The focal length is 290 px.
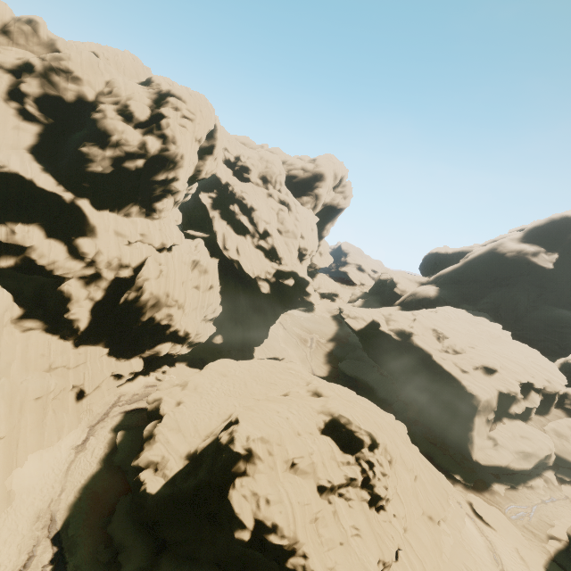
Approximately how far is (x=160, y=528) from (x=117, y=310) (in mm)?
22110

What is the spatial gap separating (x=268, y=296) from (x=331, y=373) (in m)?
26.9

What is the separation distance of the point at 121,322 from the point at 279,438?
25804 millimetres

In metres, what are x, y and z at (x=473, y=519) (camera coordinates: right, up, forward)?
(20.28, -25.29, 30.83)

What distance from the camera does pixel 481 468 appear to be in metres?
36.2

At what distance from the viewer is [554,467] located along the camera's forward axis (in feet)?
124

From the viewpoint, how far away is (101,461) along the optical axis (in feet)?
82.6

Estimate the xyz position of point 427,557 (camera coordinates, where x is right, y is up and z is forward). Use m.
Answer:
(10.43, -19.91, 20.92)

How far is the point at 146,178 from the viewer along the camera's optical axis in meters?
34.8

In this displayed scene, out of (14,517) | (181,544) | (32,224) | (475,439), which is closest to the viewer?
(181,544)

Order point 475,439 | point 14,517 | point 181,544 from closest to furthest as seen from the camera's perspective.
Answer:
point 181,544
point 14,517
point 475,439

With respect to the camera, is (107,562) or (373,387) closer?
(107,562)

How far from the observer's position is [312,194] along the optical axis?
7856cm

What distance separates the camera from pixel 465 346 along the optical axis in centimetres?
4784

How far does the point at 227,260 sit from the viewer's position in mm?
52688

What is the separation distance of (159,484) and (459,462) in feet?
125

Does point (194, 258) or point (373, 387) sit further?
point (373, 387)

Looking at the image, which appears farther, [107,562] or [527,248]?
[527,248]

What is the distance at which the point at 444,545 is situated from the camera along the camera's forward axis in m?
24.6

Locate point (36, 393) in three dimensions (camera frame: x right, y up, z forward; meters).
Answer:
(-21.89, -9.44, 25.06)

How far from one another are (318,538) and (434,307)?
221 ft

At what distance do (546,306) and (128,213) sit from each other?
3298 inches

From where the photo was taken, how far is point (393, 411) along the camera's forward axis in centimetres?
5025
